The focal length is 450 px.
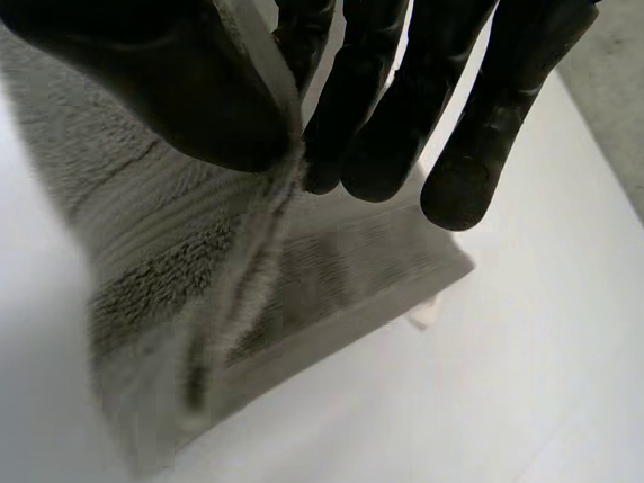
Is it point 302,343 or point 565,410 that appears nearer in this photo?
point 302,343

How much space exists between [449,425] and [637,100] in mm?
531

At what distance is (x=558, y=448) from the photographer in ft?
1.137

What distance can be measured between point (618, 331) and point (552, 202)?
15.0 centimetres

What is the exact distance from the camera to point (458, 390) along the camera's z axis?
31.0 cm

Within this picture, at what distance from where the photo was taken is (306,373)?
0.256m

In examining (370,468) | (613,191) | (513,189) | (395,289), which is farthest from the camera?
(613,191)

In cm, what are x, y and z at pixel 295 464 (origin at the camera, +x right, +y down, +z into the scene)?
(-1.4, 11.7, 23.5)

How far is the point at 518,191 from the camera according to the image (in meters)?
0.461

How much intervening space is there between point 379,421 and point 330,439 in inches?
1.40

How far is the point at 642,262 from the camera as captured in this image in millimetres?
567

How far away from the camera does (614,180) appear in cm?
61.3

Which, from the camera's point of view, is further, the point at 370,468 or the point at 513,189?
the point at 513,189

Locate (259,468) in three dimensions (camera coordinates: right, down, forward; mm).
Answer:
(-32, 115, 225)

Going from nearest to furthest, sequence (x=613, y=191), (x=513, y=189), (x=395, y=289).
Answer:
(x=395, y=289)
(x=513, y=189)
(x=613, y=191)

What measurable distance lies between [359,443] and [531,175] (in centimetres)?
36.9

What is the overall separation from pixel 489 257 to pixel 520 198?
0.362 ft

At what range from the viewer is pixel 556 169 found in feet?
1.744

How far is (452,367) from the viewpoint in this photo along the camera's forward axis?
0.314 metres

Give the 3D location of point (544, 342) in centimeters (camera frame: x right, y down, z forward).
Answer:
(19.0, 8.7, 38.3)

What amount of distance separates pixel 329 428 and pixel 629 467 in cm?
30.6

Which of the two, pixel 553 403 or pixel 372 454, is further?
pixel 553 403

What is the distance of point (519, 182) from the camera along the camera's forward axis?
1.543 feet
